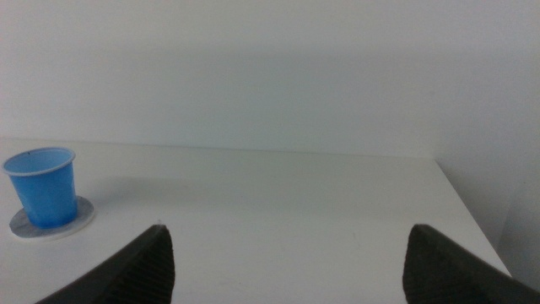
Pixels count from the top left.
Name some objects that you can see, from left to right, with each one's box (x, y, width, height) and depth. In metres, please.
blue plastic cup: [3, 147, 75, 81]; 0.411 m
gray round coaster: [9, 196, 85, 46]; 0.444 m

